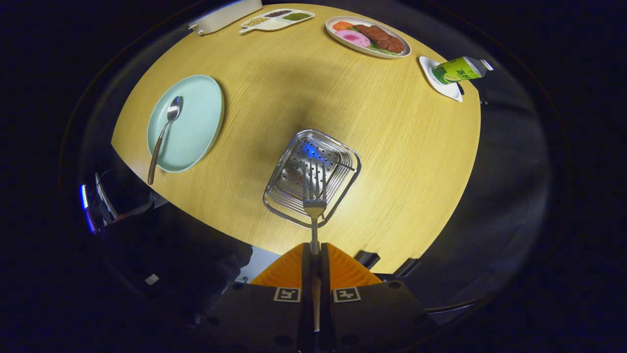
Does the pale green plate at pixel <188, 124> fall at a range of less than 100 mm from the camera? True or false?
=> false
Checking: how far is the spot at <190, 127> from my camera right now? Roughly is fine.
=> 217 mm
The round wooden table at pixel <392, 162> or the spot at <407, 253>: which one is nearer the camera?
=> the round wooden table at pixel <392, 162>
depth of the spot at <231, 210>
Roughly is fine.
=> 267 mm
